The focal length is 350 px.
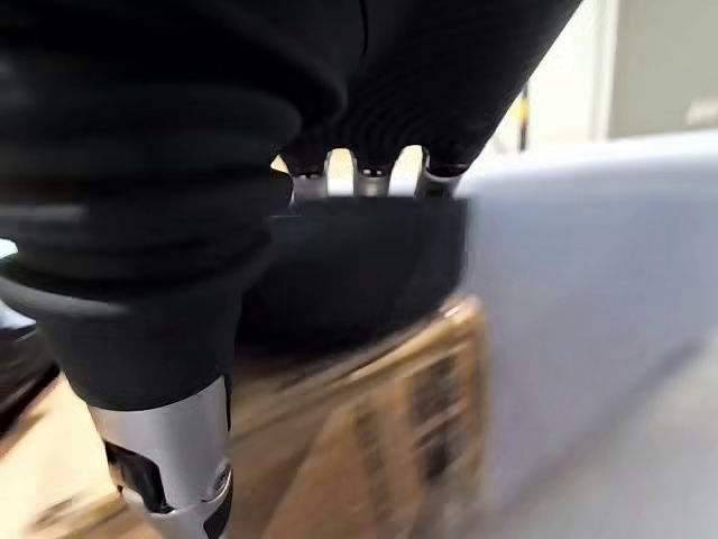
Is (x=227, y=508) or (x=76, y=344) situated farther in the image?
(x=227, y=508)

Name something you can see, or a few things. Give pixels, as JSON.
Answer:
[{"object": "brown cardboard carton", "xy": [371, 448]}]

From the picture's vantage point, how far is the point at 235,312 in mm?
70

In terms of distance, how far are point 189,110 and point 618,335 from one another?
0.754 ft

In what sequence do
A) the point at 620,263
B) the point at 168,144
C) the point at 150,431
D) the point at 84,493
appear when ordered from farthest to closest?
the point at 620,263, the point at 84,493, the point at 150,431, the point at 168,144

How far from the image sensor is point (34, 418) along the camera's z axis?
6.73 inches

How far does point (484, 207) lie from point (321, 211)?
0.332 feet

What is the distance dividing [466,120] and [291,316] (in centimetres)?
8.1

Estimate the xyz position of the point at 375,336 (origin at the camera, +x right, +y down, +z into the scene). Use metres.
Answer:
(0.013, 0.020, 0.142)

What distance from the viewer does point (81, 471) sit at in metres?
0.118

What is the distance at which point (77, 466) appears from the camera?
12.0 centimetres

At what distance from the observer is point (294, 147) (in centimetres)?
10.9

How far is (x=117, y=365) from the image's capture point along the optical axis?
0.202 feet

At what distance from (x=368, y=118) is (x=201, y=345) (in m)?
0.065

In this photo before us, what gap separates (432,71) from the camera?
0.238ft

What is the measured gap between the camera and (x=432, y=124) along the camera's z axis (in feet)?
0.300

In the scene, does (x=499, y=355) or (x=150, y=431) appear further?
(x=499, y=355)

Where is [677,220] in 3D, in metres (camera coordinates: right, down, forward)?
(0.174, -0.035, 0.183)
